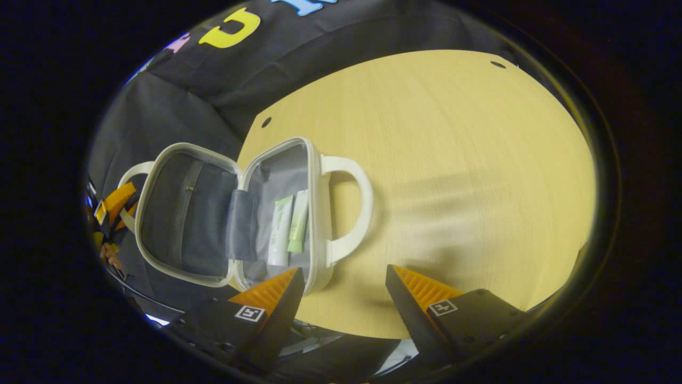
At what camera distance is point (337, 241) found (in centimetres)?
21.1

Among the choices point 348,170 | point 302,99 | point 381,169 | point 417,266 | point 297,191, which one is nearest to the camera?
point 417,266

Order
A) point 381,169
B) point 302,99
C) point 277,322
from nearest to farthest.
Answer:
point 277,322 < point 381,169 < point 302,99

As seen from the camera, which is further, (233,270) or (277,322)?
(233,270)

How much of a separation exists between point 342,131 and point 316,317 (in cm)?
38.6

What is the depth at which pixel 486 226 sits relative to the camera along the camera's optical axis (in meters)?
0.155

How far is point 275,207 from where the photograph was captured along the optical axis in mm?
316

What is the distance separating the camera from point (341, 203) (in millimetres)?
267

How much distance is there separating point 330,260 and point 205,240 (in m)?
0.270

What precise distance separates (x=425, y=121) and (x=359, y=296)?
32.5 cm

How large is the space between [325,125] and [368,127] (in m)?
0.110

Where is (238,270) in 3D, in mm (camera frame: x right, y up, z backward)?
(-180, -128, -267)

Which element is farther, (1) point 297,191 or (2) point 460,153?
(1) point 297,191

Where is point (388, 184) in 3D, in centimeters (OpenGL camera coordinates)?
(7.4, 3.9, -24.1)

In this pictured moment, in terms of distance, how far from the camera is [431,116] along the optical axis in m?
0.230

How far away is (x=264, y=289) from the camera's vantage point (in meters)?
0.102

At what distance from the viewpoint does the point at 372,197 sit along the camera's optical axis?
0.207 meters

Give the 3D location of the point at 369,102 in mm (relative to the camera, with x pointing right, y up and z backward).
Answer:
(71, 260, -309)

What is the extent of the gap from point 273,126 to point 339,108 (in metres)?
0.247

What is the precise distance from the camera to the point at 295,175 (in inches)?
12.33

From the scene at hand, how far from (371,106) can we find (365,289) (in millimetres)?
374

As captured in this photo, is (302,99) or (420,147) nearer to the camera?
(420,147)

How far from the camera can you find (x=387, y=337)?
17.1 cm
